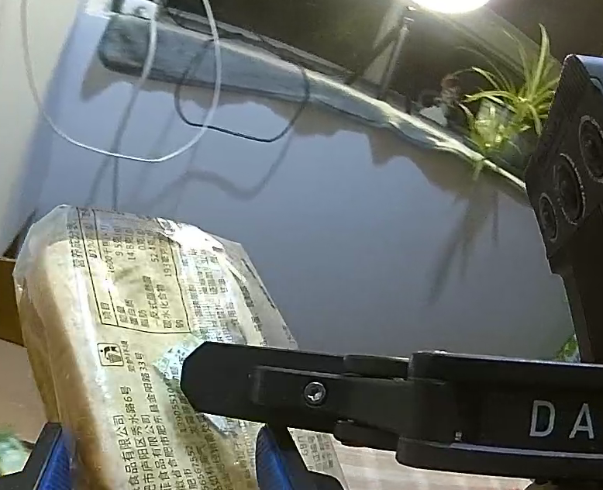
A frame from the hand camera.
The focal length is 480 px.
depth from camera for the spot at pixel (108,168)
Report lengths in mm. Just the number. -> 670
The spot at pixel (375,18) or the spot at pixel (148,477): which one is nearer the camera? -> spot at pixel (148,477)
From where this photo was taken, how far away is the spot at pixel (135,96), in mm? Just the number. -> 627
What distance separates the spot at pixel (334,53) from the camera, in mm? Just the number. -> 1406
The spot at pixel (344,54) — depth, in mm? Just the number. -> 1410
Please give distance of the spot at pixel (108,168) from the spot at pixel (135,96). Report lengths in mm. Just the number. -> 120
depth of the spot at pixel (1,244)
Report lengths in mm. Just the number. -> 516
